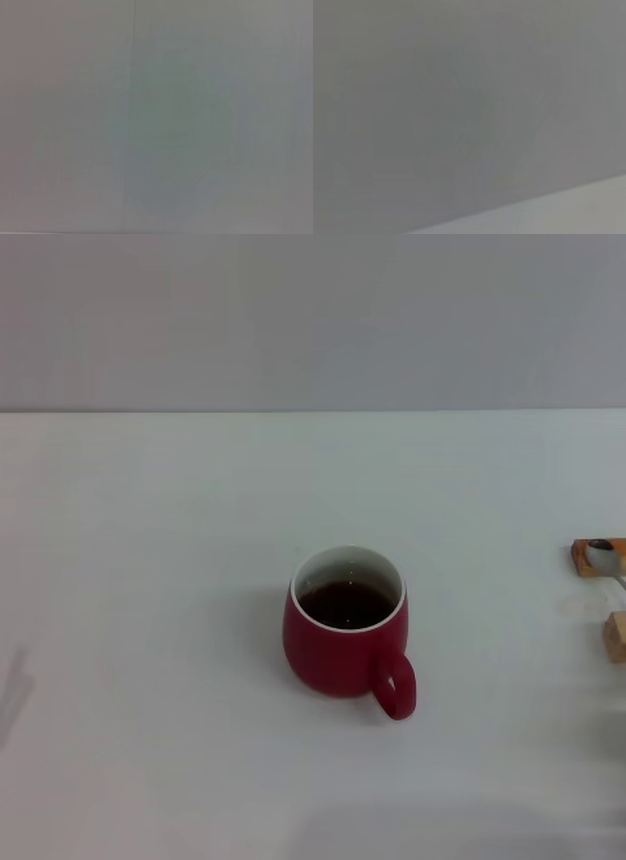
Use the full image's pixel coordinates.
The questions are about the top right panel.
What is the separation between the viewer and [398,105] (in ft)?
1.547

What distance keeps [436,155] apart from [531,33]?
0.191m

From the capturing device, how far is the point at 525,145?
0.491 meters

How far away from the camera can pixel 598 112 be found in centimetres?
48.5

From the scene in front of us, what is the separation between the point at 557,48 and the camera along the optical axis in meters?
0.465

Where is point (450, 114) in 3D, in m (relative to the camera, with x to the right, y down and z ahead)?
(-0.023, -0.004, 0.477)

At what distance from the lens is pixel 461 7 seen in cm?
44.8

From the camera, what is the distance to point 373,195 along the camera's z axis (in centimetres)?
49.8

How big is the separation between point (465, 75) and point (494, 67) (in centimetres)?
3.6

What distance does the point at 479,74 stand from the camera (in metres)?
0.467

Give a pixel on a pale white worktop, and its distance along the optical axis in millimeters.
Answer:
(607, 217), 422 millimeters

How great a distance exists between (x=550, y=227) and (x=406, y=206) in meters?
0.187

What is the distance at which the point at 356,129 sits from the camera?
47.7 cm

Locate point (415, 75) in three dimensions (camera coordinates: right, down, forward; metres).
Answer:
(-0.066, -0.051, 0.464)

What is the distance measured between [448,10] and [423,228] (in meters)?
0.285
